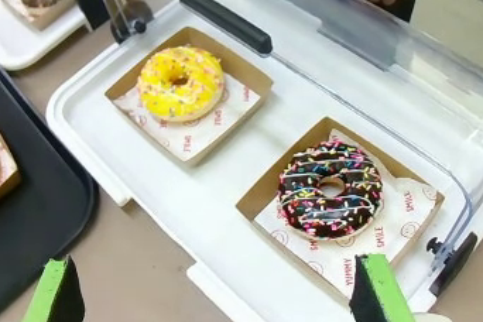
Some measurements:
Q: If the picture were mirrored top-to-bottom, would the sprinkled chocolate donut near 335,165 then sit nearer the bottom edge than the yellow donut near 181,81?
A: no
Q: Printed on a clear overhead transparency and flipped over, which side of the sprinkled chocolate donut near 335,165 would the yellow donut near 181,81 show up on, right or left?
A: right
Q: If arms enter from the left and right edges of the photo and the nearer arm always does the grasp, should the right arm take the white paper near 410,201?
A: yes
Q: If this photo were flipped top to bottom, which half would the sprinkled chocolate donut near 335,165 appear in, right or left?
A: right
